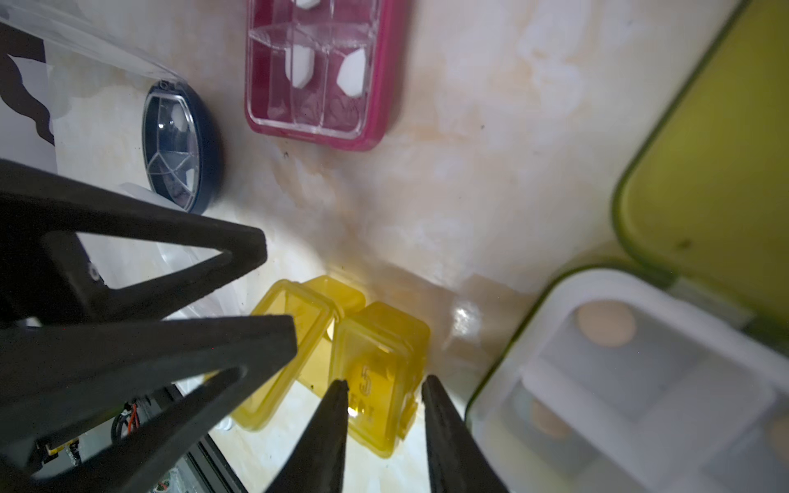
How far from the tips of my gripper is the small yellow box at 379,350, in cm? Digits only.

1.8

